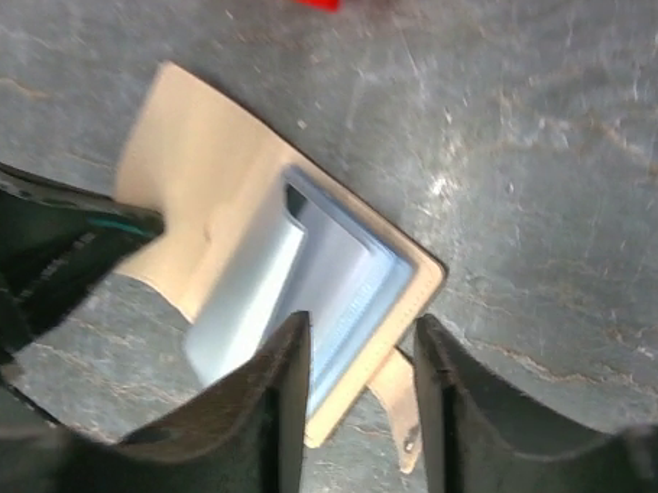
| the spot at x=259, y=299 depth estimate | 258 millimetres |
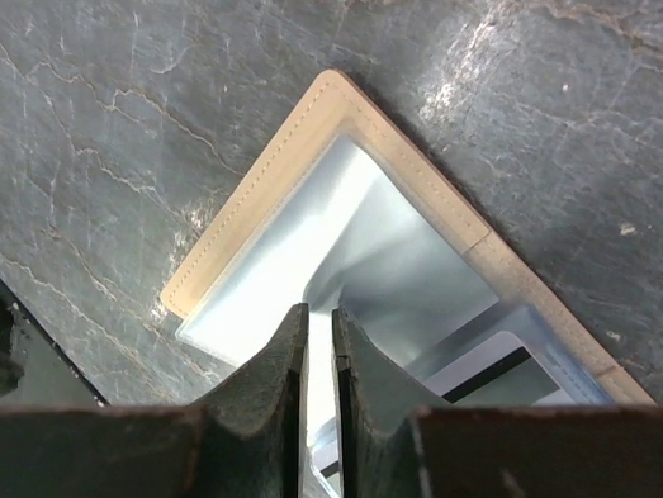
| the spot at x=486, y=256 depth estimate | 126 millimetres |
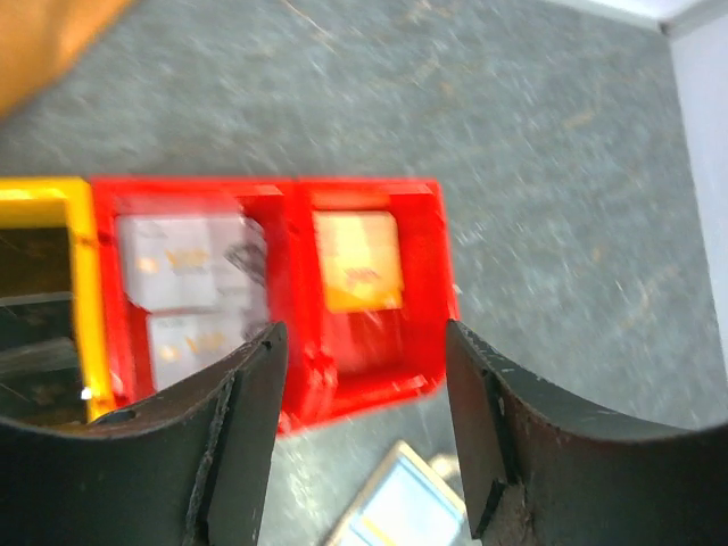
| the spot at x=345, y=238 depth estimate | 372 millimetres |
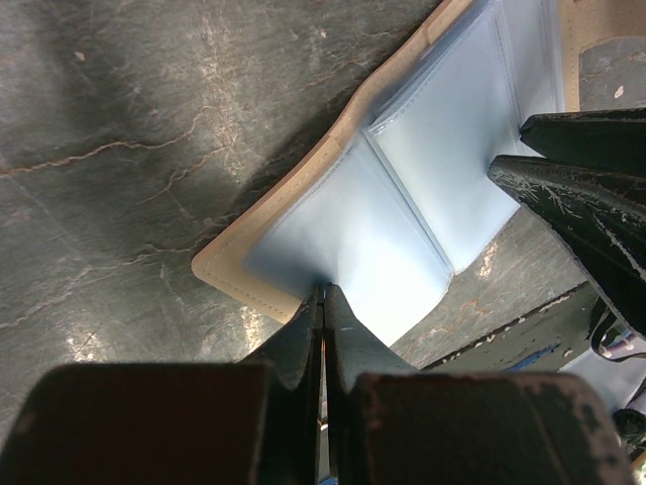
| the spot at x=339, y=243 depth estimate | 139 millimetres |
